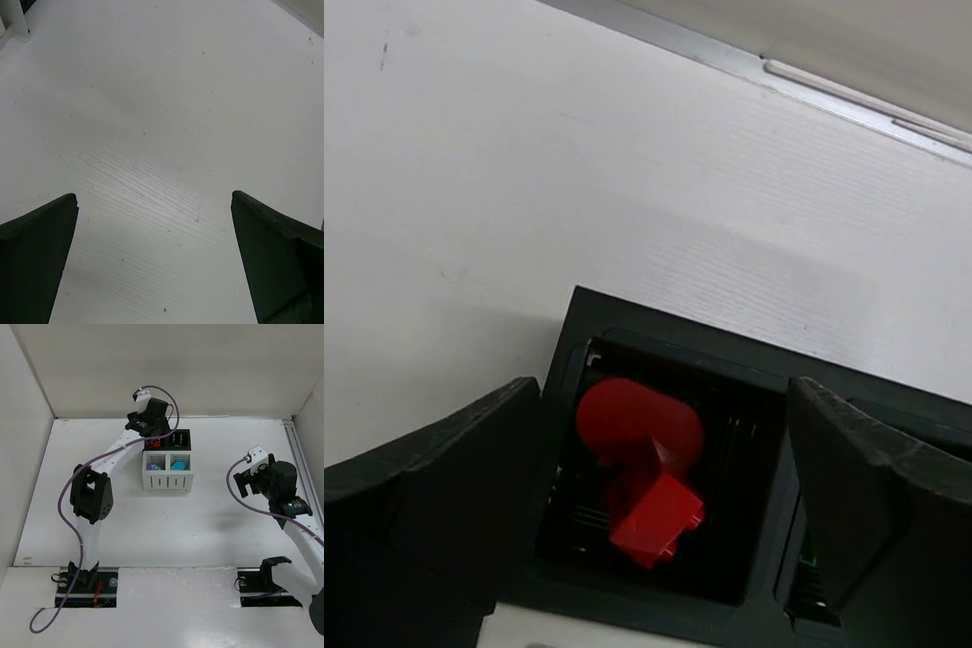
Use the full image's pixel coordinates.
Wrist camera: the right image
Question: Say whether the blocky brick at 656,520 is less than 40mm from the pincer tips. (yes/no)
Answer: No.

